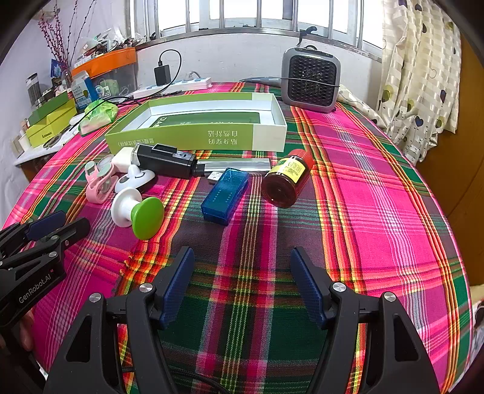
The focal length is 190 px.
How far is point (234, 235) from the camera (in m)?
0.135
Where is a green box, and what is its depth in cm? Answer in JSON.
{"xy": [257, 128], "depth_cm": 18.9}
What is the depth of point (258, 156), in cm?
20.4
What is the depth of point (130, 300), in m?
0.062
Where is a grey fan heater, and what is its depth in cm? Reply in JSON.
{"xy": [310, 80], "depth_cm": 27.9}
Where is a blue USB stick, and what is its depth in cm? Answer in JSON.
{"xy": [219, 205], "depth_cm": 13.8}
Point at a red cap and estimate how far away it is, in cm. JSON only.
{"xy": [305, 155], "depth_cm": 15.9}
